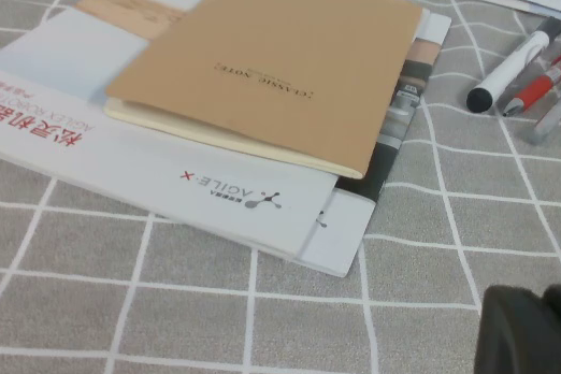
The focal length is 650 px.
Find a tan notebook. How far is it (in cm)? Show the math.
Pixel: (281, 69)
Edges: (158, 36), (393, 92)
Span in pixels = √((393 - 158)² + (92 - 36)²) = 242 px
True span ≈ 14.3 cm
Distance from the camera = focal length × true span / span in pixels = 650 × 14.3 / 242 = 38.4 cm
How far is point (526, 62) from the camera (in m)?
0.45
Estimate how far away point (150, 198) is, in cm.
30.4
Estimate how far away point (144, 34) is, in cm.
41.4
